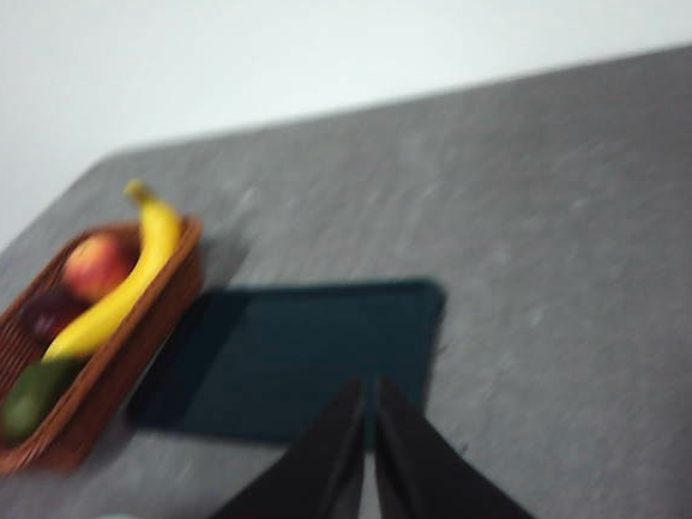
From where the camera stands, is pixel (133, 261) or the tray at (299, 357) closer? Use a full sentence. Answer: Of the tray at (299, 357) and pixel (133, 261), the one nearer the lens is the tray at (299, 357).
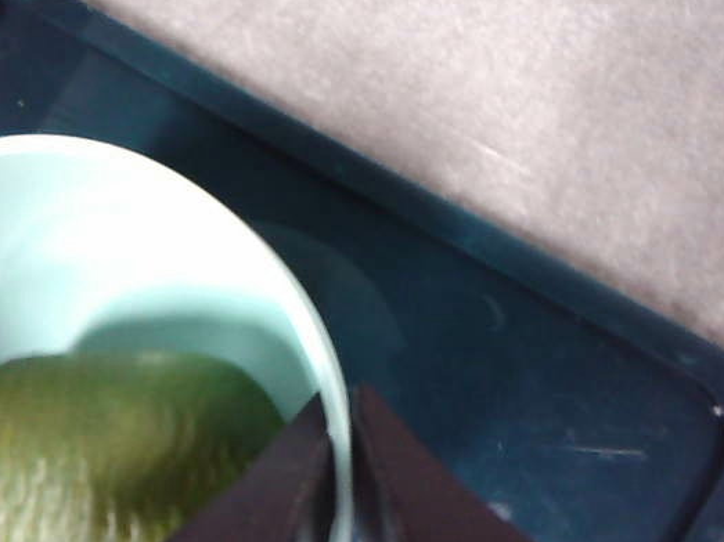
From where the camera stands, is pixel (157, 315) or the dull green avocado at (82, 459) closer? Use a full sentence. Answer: Of the dull green avocado at (82, 459) and pixel (157, 315), the one nearer the lens is the dull green avocado at (82, 459).
